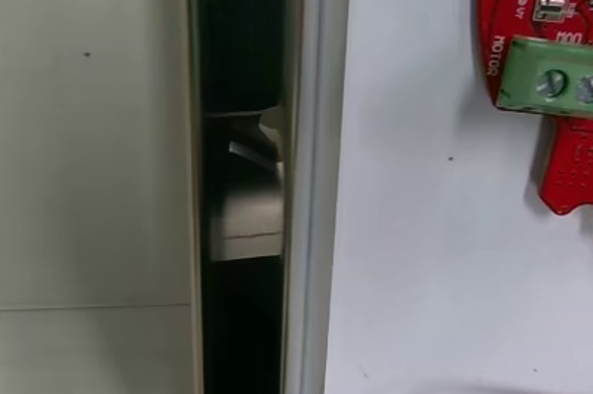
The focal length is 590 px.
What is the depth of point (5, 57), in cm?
8.9
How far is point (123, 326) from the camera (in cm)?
10.8
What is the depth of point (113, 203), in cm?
9.9
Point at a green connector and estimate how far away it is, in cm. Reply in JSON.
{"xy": [550, 77], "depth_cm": 9.5}
